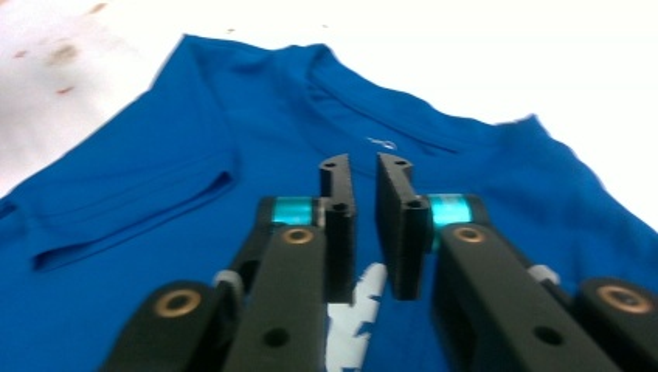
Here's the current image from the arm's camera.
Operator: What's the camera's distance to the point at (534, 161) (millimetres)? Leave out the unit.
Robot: 143
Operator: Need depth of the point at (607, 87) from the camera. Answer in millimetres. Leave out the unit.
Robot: 166
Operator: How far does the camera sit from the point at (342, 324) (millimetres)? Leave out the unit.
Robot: 133
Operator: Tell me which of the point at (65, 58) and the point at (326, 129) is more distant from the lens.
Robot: point at (65, 58)
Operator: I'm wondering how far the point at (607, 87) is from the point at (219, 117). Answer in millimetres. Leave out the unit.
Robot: 208
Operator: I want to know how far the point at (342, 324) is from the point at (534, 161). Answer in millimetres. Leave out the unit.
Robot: 106
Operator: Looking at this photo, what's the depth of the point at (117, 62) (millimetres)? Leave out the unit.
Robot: 265
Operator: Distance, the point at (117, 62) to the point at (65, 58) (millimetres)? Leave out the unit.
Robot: 60
